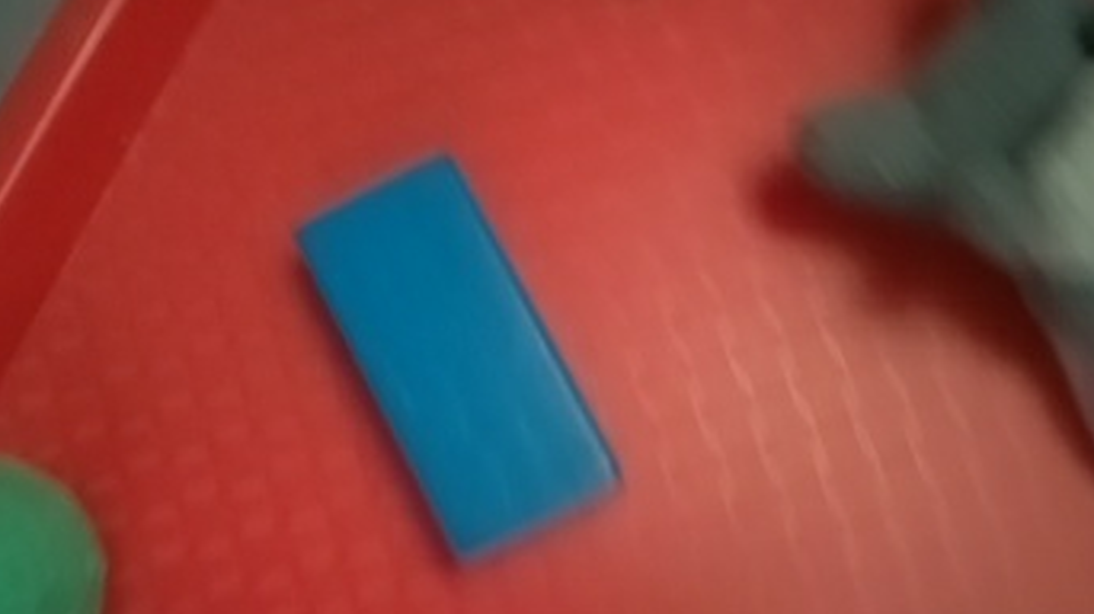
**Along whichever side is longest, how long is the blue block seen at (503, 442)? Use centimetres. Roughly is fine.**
A ruler laid along the blue block seen at (503, 442) would read about 6 centimetres.

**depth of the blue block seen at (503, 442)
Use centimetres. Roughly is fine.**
The estimated depth of the blue block seen at (503, 442) from the camera is 17 centimetres.

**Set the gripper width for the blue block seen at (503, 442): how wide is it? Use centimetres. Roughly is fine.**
The width across the blue block seen at (503, 442) works out to 3 centimetres.

